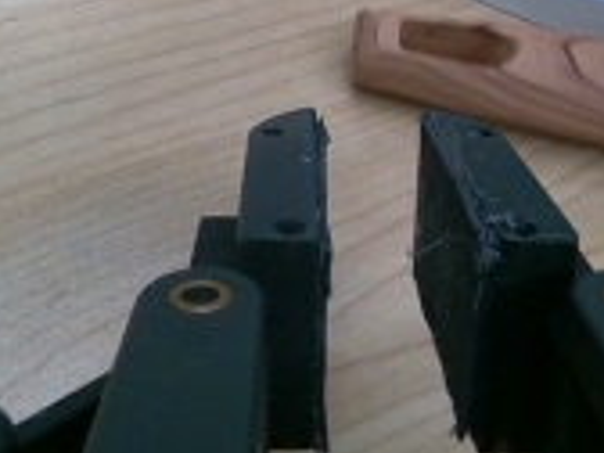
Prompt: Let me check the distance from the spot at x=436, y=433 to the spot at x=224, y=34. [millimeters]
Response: Around 81 mm, point to point.

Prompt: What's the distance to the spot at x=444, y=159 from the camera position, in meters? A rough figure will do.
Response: That's 0.09 m.

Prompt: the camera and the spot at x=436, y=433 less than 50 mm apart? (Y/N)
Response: N

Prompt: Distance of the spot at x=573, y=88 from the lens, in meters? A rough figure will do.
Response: The camera is 0.14 m from the spot at x=573, y=88.

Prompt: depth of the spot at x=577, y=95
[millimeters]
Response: It's about 143 mm away.

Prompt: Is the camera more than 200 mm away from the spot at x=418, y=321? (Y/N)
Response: N

